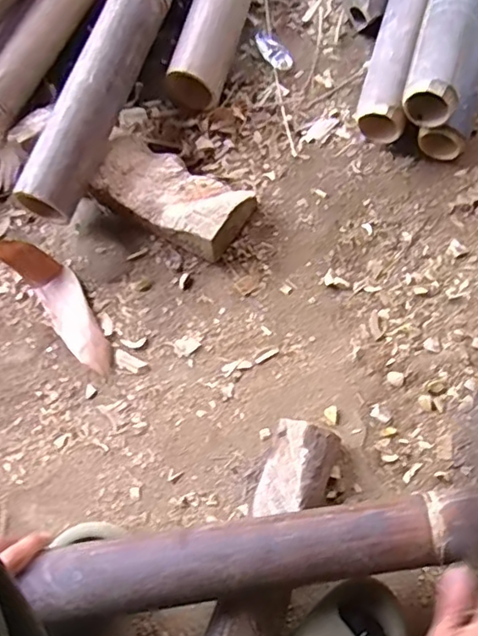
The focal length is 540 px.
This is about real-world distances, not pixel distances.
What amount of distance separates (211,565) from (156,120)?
1.879 feet

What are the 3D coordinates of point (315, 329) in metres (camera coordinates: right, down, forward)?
(0.096, 0.016, 0.663)

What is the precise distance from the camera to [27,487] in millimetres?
648

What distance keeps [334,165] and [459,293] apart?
24.2 centimetres

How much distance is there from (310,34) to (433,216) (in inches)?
13.11

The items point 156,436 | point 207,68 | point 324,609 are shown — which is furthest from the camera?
point 207,68

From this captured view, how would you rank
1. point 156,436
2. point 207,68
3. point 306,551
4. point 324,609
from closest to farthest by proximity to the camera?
point 306,551 → point 324,609 → point 156,436 → point 207,68

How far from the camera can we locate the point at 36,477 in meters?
0.651

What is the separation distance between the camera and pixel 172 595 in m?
0.483

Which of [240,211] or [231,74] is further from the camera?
[231,74]

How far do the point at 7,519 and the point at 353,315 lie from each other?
457 mm

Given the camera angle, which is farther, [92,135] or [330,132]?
[330,132]

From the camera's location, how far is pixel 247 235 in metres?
0.721

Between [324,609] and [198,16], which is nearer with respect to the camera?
[324,609]

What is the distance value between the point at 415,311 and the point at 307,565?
339 millimetres

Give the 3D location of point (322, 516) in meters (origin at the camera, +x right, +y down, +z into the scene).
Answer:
(0.081, 0.190, 0.499)

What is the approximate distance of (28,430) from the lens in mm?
672

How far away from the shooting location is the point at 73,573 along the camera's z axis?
493 millimetres

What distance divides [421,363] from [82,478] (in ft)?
1.368

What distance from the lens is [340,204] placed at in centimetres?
71.4

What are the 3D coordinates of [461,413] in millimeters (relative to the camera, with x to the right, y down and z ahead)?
(268, 115, 613)

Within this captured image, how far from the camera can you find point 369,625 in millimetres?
516

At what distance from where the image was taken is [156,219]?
698 mm
